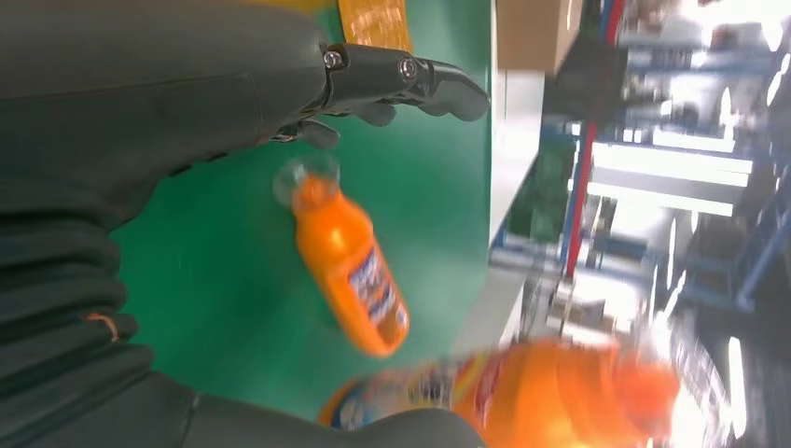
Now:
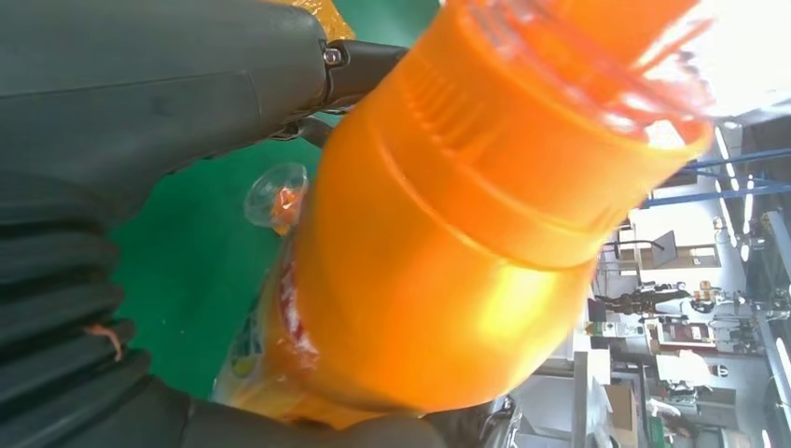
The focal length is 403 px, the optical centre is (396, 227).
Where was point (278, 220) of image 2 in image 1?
[300, 204]
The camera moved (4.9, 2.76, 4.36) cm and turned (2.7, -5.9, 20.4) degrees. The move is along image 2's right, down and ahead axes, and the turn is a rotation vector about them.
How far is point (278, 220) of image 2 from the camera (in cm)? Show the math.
In image 1: (300, 204)
Lens distortion: small
Without the rotation = (300, 204) rotated by (-2.7, 5.9, -20.4) degrees = (343, 250)
Disparity in x = 343 − 278 = 65 px
Pixels from centre = 343 − 396 = -53 px
Depth = (focal length × move right − pixels from centre × move ahead) / disparity = (403 × 4.9 − (-53) × 4.36) / 65 = (1974.7 − (-231.08)) / 65 = 2205.78 / 65 = 33.9 cm
